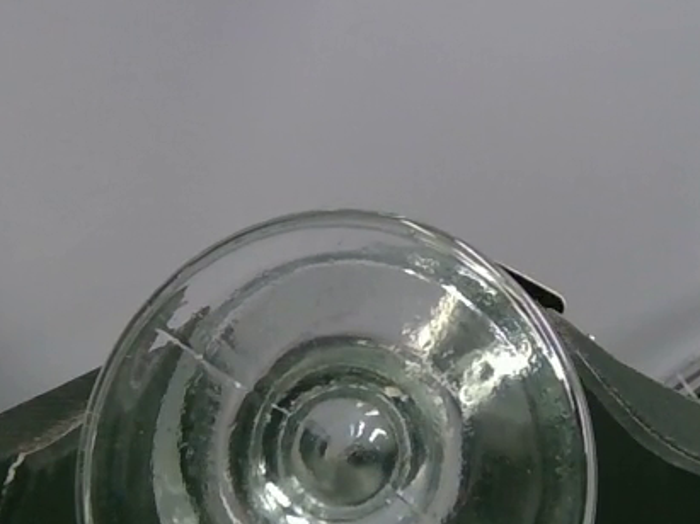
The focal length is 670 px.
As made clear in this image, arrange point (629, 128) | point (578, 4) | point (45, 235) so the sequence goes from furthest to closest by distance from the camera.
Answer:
point (45, 235), point (629, 128), point (578, 4)

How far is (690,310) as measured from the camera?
651 millimetres

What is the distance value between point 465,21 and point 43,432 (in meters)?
0.526

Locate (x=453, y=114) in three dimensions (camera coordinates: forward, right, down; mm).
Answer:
(576, 91, -129)

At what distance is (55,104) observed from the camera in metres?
0.589

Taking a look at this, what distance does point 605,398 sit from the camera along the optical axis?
0.084 metres

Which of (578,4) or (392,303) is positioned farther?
(578,4)

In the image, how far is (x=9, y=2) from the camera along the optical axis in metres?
0.556

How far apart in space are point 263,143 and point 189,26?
4.47 inches

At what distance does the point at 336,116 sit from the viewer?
1.916 ft

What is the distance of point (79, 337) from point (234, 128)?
0.267m

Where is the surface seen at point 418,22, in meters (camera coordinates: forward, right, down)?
(0.544, 0.057, -0.198)

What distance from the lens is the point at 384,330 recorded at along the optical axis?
8.6 cm

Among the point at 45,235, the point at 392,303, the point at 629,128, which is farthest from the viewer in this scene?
the point at 45,235

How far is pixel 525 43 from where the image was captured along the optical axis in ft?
1.789

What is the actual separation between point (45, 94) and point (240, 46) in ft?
0.572

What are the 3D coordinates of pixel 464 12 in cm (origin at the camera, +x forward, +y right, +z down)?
(53.7, 9.4, -20.6)

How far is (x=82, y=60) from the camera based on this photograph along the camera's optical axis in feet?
1.880

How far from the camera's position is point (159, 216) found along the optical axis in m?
0.629

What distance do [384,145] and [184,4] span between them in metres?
0.202

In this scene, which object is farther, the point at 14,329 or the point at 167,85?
the point at 14,329

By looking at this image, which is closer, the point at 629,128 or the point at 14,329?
the point at 629,128

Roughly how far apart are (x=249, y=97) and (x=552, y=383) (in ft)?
1.756
